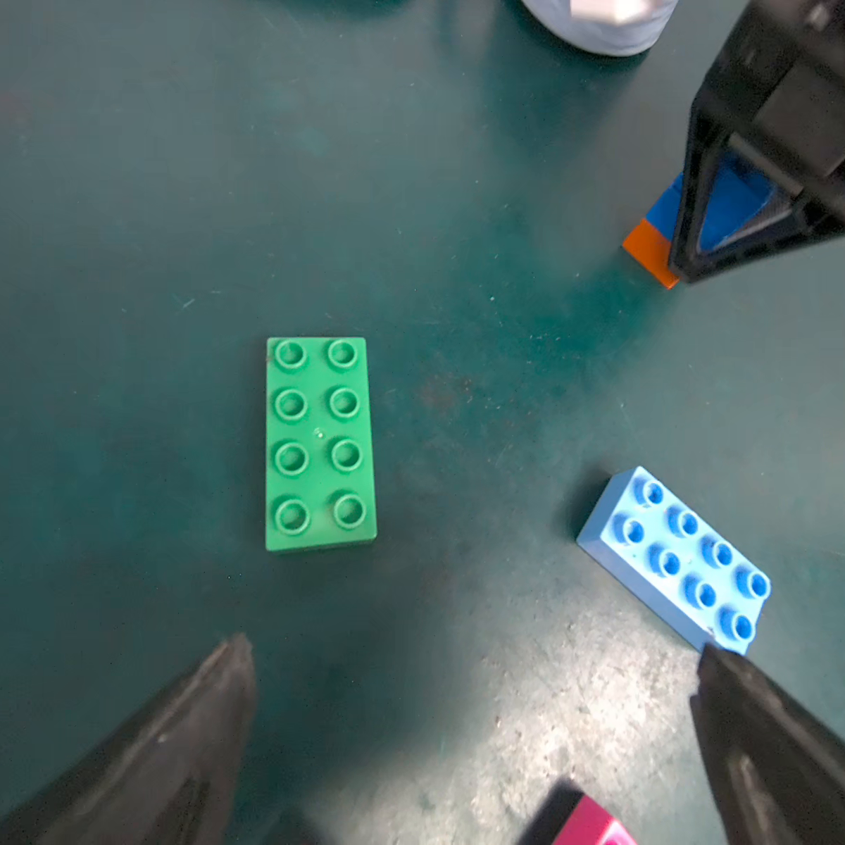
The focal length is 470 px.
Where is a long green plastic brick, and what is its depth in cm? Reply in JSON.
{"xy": [320, 455], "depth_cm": 14.5}
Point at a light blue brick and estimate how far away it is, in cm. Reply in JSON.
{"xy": [644, 535], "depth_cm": 16.1}
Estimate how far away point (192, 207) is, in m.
0.178
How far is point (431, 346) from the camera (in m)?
0.186
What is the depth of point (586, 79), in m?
0.259
